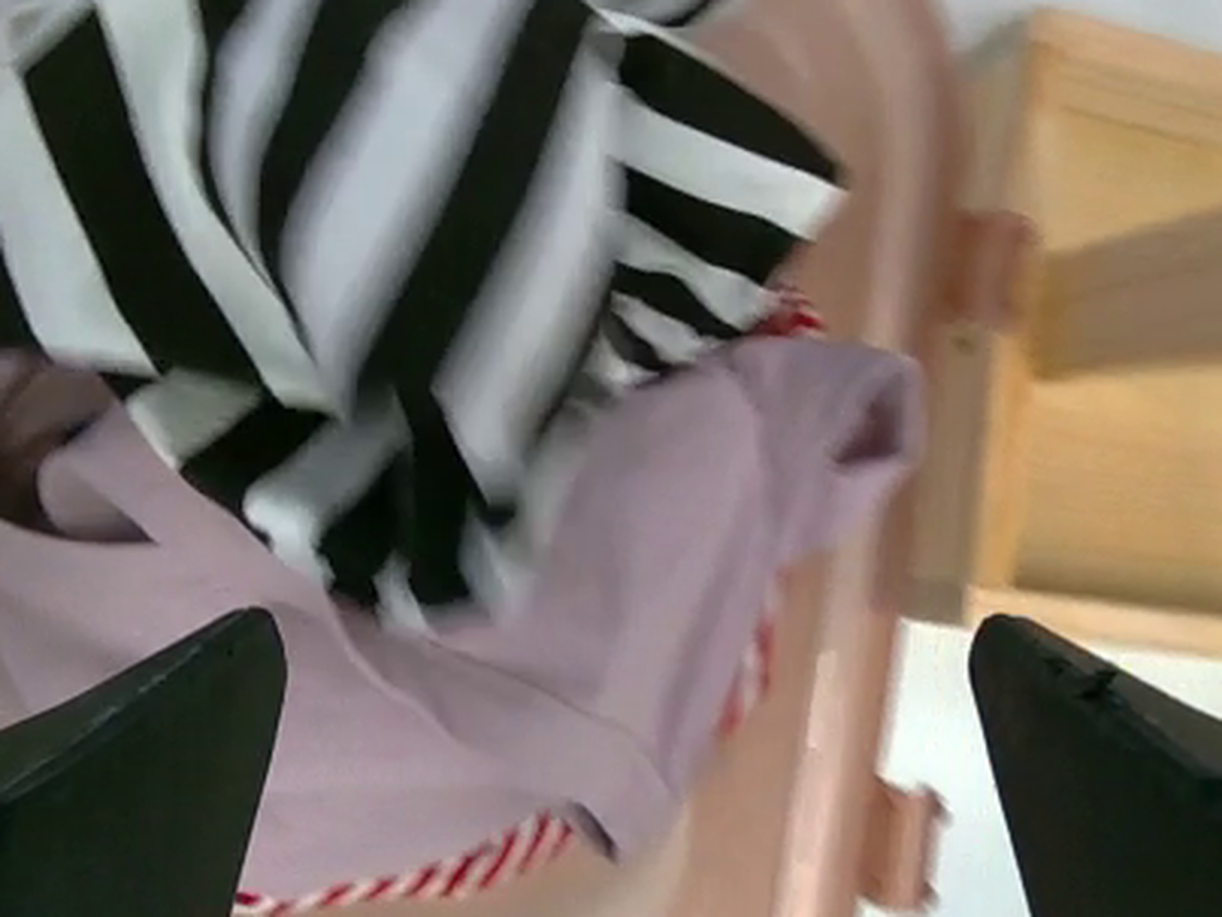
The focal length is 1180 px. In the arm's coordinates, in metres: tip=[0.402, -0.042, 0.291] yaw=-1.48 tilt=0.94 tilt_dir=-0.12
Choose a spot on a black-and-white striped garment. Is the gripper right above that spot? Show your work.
Black-and-white striped garment: at (376, 183)
Spot straight below the gripper: (418, 566)
Gap right in the image: about -0.029 m
Gap up in the image: about 0.082 m
Image right, in the arm's axes = (cos(yaw), sin(yaw)) = (cos(-1.48), sin(-1.48)) = (0.091, -0.996)
Image up, in the arm's axes = (-sin(yaw), cos(yaw)) = (0.996, 0.091)
Move = gap right * image right + gap up * image up = -0.029 * (0.091, -0.996) + 0.082 * (0.996, 0.091) = (0.079, 0.036) m
Target = tip + move = (0.402, -0.042) + (0.079, 0.036) = (0.481, -0.006) m
Distance to move = sqrt(0.079^2 + 0.036^2) = 0.087 m
Lined up (within 0.02 m)? 0.087 >= 0.02, so no
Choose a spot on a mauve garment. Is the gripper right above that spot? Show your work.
Mauve garment: at (724, 470)
Spot straight below the gripper: (418, 566)
Gap right in the image: about 0.072 m
Gap up in the image: about 0.031 m
Image right, in the arm's axes = (cos(yaw), sin(yaw)) = (cos(-1.48), sin(-1.48)) = (0.091, -0.996)
Image up, in the arm's axes = (-sin(yaw), cos(yaw)) = (0.996, 0.091)
Move = gap right * image right + gap up * image up = 0.072 * (0.091, -0.996) + 0.031 * (0.996, 0.091) = (0.037, -0.069) m
Target = tip + move = (0.402, -0.042) + (0.037, -0.069) = (0.439, -0.111) m
Distance to move = sqrt(0.037^2 + (-0.069)^2) = 0.078 m
Lined up (within 0.02 m)? 0.078 >= 0.02, so no
